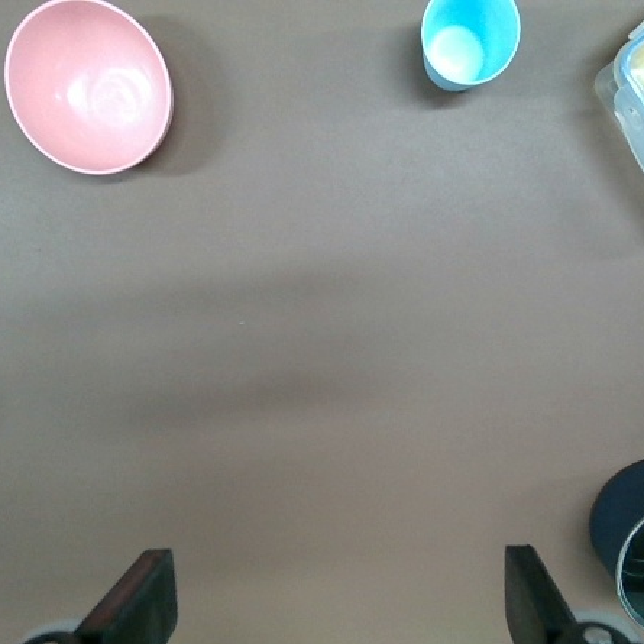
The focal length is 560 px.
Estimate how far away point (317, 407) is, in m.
0.584
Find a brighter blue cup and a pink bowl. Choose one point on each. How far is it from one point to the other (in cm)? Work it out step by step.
Brighter blue cup: at (471, 36), depth: about 49.7 cm
Pink bowl: at (89, 80), depth: about 49.3 cm
Gap across the image: about 34.2 cm
Depth gap = 49.7 - 49.3 = 0.4 cm
Distance = sqrt(gap across the image^2 + depth gap^2) = sqrt(34.2^2 + 0.4^2) = 34.2 cm
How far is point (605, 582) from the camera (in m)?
0.646
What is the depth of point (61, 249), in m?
0.539
